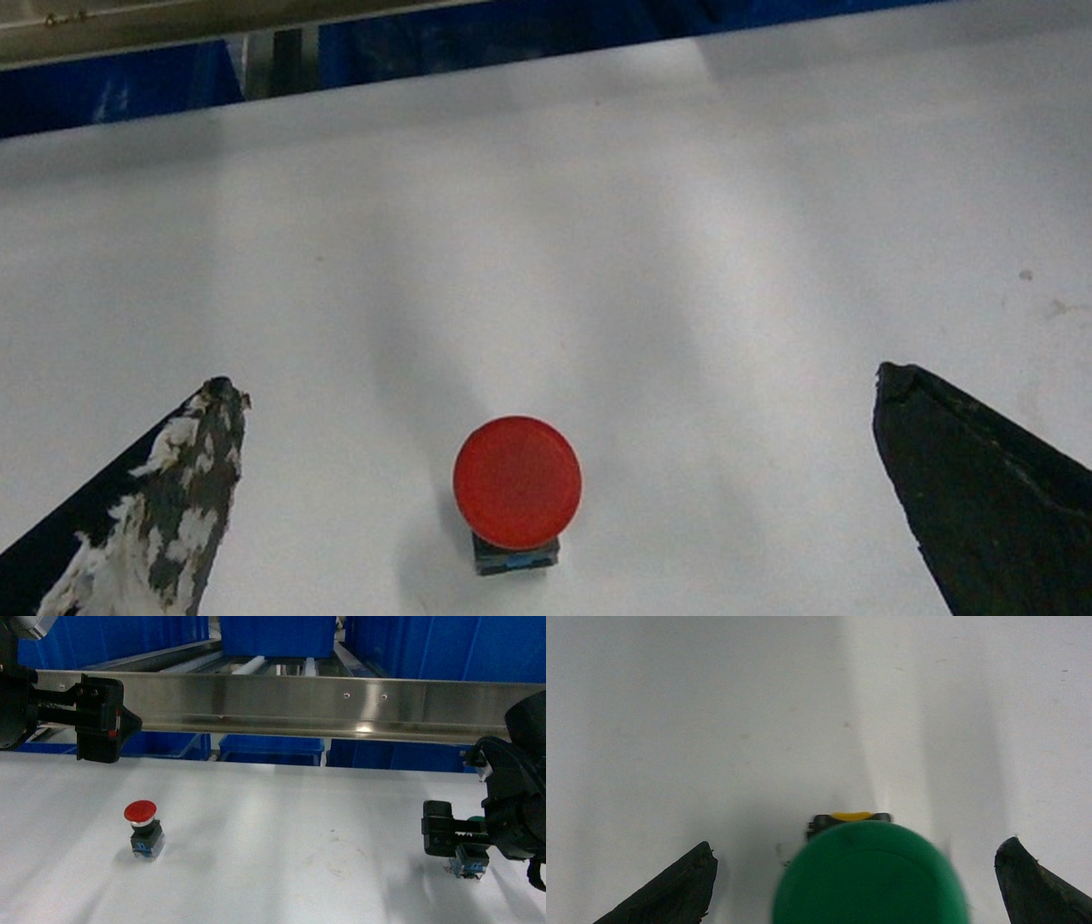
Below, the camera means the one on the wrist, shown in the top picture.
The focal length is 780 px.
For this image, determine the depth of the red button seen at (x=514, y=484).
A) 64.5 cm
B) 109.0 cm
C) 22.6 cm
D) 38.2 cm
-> C) 22.6 cm
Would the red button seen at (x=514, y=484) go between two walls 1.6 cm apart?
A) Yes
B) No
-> B) No
